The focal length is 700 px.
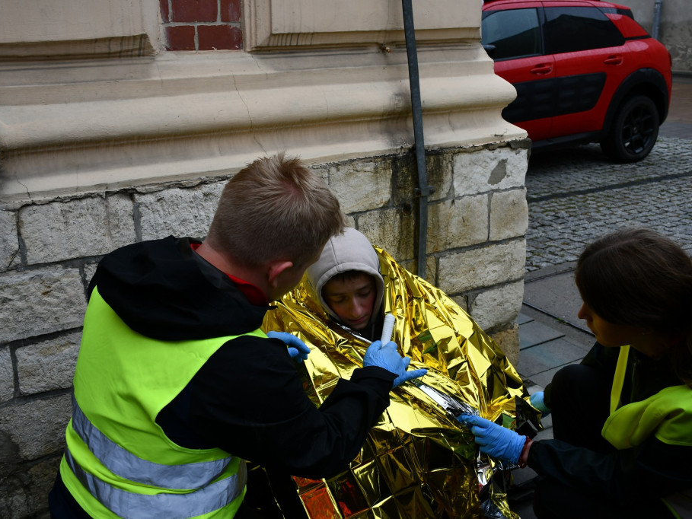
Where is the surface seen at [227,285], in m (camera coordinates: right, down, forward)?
(-0.24, 0.05, 1.40)

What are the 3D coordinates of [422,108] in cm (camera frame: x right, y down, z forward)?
(32, -63, 292)

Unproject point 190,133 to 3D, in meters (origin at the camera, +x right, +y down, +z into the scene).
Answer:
(-0.55, -0.44, 2.45)

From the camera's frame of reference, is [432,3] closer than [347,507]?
No

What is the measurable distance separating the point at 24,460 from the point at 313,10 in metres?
1.89

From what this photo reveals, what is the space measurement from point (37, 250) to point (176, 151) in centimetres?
57

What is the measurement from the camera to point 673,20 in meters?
14.9

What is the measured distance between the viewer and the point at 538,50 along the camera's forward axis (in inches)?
271

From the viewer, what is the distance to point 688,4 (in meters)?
14.4

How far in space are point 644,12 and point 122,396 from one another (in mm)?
16899

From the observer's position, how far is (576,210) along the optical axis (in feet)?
20.2

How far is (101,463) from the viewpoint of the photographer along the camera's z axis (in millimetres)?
1455

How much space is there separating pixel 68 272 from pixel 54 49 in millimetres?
712

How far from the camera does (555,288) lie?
14.8ft

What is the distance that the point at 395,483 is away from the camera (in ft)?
6.45

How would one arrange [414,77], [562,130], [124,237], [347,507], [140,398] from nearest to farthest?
[140,398]
[347,507]
[124,237]
[414,77]
[562,130]

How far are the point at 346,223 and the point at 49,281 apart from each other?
3.50ft

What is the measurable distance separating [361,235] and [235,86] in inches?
28.2

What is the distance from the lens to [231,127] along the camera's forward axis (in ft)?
8.24

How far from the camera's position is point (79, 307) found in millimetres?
2342

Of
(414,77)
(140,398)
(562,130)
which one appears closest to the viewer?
(140,398)

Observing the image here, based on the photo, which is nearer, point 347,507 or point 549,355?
point 347,507

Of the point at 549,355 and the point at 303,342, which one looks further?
the point at 549,355
